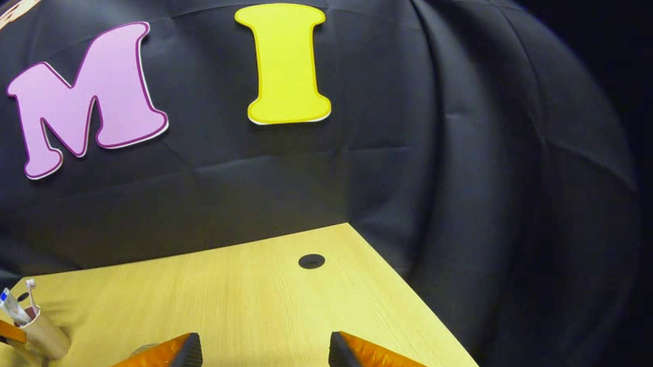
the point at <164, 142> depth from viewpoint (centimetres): 41.8
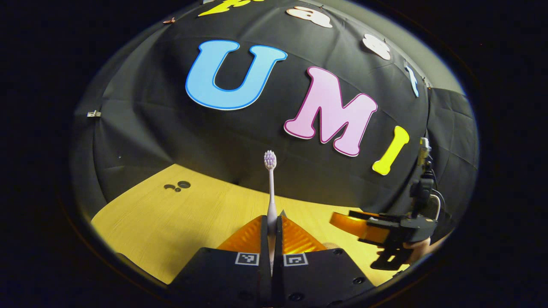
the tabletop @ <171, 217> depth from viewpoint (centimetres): 25.4
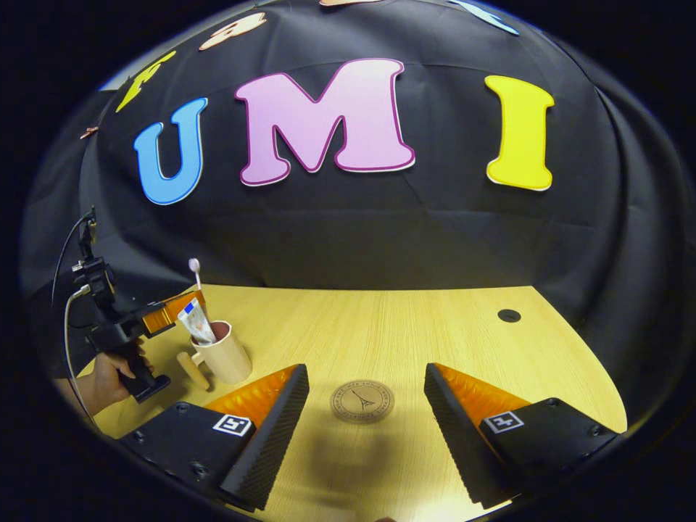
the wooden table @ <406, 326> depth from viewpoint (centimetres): 44.2
